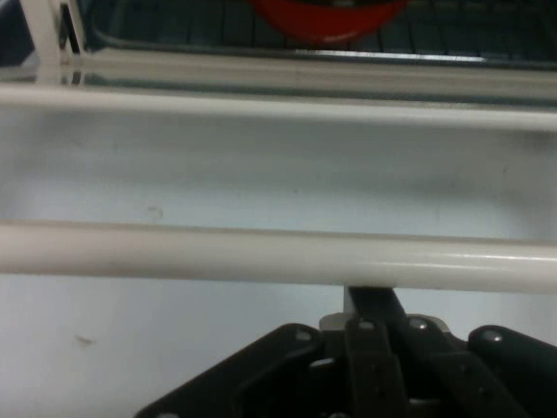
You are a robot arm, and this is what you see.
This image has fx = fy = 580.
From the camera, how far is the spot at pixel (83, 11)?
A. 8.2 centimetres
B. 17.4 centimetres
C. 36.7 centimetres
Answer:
C
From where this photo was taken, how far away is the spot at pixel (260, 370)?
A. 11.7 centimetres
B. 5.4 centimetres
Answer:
A
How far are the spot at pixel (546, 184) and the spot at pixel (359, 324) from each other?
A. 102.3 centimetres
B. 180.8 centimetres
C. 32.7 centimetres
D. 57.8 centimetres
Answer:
C
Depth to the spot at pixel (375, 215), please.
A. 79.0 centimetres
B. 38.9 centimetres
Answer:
B
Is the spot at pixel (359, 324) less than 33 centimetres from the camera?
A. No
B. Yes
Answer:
B
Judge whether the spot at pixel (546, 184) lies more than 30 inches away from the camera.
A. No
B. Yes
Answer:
A
